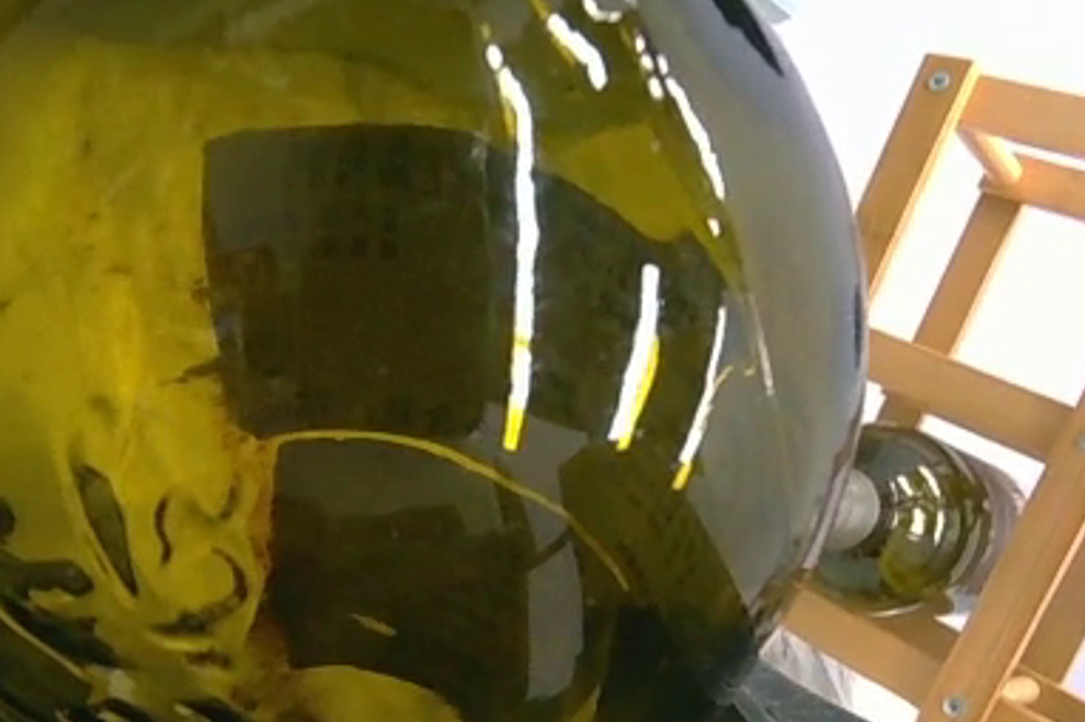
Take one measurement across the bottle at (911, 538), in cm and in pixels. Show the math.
Physical size ≈ 7.0 cm
Edge pixels: (878, 616), (951, 446)
Size in pixels = √((951 − 878)² + (616 − 446)²) = 185 px
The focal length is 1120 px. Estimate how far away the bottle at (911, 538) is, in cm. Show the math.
Distance = focal length × physical size / size in pixels = 1120 × 7.0 / 185 = 42.4 cm
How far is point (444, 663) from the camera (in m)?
0.07
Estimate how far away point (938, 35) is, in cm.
69.8
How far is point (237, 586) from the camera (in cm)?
6.4
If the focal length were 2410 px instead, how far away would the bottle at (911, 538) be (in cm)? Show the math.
Distance = focal length × physical size / size in pixels = 2410 × 7.0 / 185 = 91.2 cm
